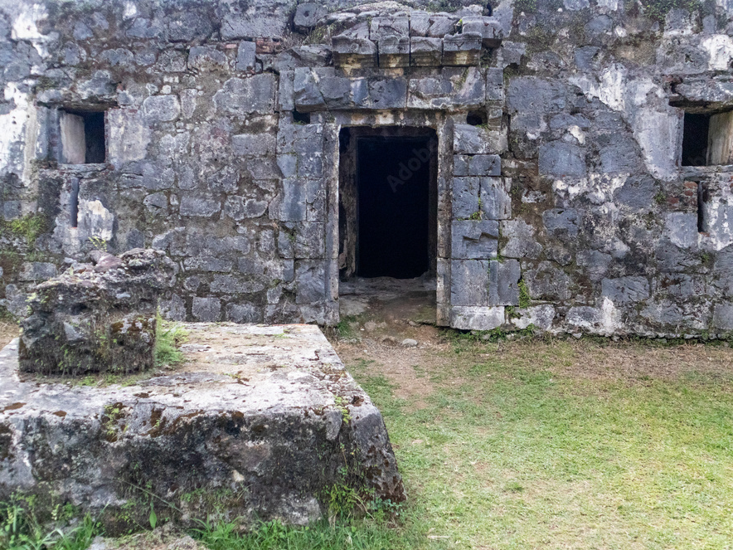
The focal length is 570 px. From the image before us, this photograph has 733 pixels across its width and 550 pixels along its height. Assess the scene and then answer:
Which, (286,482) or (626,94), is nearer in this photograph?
(286,482)

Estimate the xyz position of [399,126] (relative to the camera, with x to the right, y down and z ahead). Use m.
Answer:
(0.36, -1.62, 6.20)

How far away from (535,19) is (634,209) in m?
2.07

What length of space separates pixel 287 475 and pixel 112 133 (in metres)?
4.76

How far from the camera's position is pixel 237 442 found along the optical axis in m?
2.18

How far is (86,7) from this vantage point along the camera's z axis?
18.7ft

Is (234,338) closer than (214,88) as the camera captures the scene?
Yes

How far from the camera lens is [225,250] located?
572 centimetres

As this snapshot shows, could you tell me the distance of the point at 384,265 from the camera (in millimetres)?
9316

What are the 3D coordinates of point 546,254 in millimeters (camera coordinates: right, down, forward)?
(1749, -202, 5492)

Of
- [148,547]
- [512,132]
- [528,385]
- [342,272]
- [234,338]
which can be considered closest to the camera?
[148,547]

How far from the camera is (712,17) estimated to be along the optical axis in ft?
17.3

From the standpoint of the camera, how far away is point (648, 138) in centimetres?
535

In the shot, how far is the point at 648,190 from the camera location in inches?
211

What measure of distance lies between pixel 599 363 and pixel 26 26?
21.1 ft

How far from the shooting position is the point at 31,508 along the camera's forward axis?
209 centimetres

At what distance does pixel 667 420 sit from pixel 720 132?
332cm

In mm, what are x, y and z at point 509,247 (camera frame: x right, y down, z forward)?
(1396, -267, 5507)

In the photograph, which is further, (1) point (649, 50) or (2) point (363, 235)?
(2) point (363, 235)

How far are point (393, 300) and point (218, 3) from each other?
11.5ft

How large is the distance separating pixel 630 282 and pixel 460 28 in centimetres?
292

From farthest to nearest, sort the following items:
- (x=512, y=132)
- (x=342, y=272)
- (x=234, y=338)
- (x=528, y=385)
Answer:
(x=342, y=272)
(x=512, y=132)
(x=528, y=385)
(x=234, y=338)

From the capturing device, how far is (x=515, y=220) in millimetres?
5495
